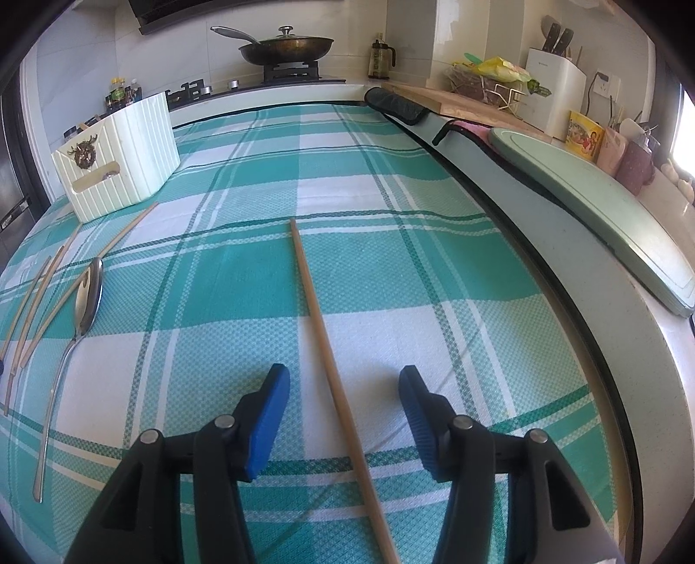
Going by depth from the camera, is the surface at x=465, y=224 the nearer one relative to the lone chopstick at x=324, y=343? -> no
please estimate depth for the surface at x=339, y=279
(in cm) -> It's 16.4 centimetres away.
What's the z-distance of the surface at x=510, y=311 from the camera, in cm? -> I'd say 14.9 centimetres.
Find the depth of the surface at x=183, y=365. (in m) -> 0.124 metres or so.
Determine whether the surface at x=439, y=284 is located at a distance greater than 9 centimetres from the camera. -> yes
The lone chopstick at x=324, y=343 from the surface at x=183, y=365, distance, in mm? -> It's about 80 millimetres.
